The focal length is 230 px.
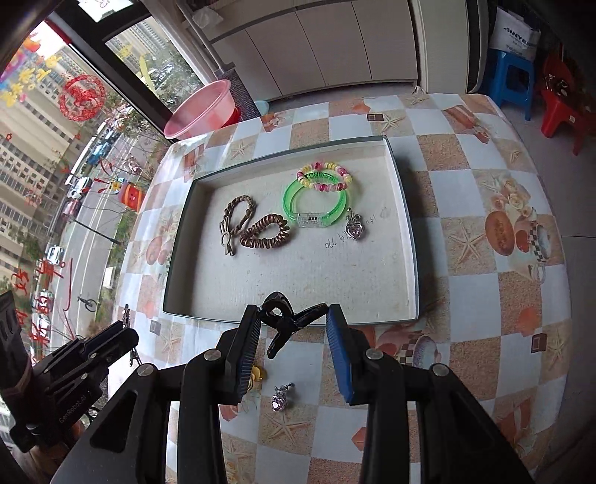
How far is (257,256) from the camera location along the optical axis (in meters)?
0.272

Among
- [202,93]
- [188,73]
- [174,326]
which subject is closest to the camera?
[174,326]

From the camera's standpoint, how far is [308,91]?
118.5 centimetres

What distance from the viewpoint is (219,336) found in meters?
0.258

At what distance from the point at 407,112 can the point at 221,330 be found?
41.2 cm

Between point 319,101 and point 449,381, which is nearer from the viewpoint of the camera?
point 449,381

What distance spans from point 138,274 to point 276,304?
35.2 centimetres

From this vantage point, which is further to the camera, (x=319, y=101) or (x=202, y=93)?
(x=319, y=101)

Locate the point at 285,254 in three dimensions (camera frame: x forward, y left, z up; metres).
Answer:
(0.259, 0.008, -0.001)

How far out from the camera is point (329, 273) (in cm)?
23.4

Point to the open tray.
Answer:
(406, 223)

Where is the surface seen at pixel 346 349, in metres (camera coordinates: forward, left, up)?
(0.079, -0.020, -0.035)

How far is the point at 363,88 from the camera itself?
1.090 metres

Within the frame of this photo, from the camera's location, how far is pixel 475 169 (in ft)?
0.675

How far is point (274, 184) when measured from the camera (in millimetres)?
305

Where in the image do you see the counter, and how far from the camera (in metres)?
(477, 328), 0.161 metres

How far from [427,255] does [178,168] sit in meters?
0.467

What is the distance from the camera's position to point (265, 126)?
0.373m

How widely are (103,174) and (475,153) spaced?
3.841 feet
